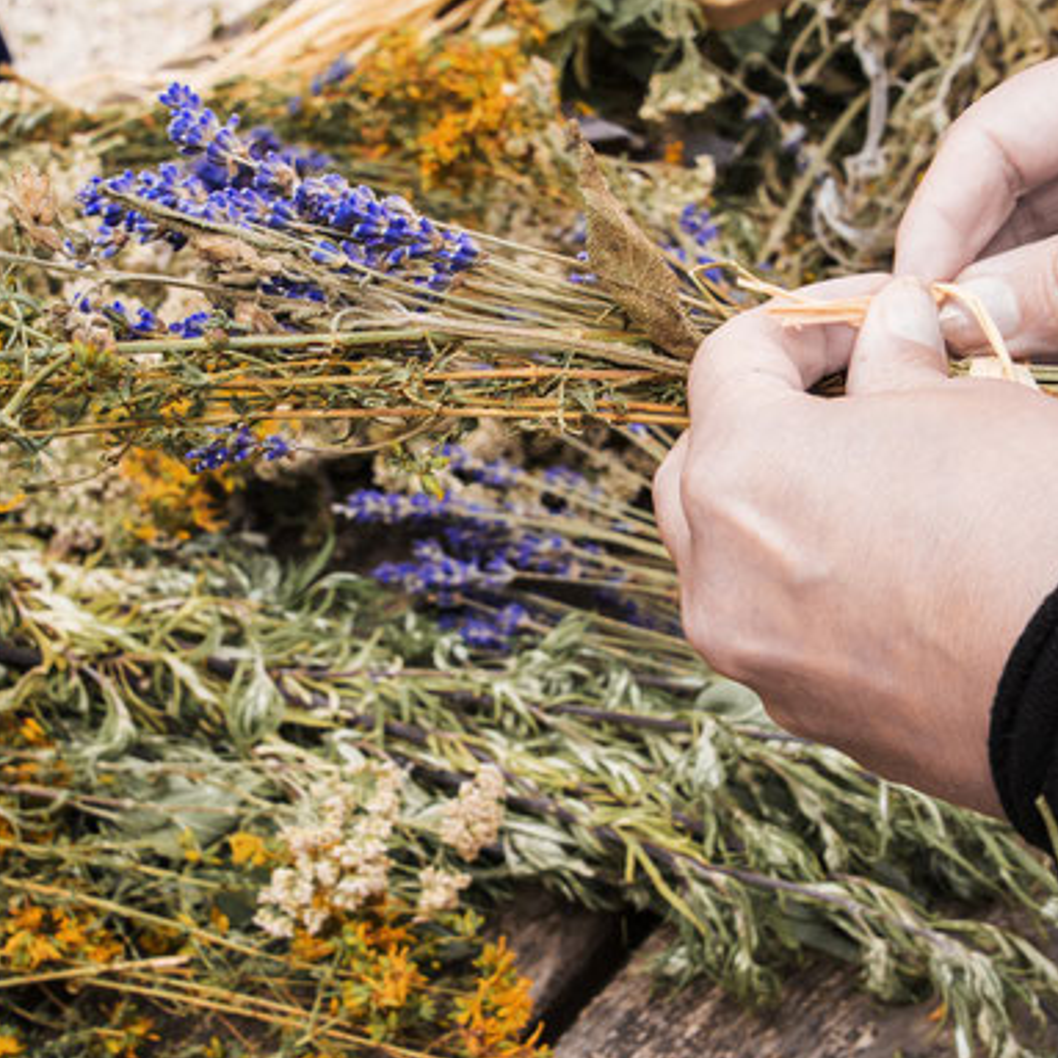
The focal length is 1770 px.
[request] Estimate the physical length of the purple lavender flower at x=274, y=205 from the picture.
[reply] Roughly 9 cm.
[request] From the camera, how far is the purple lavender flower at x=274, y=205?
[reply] Roughly 39 cm.
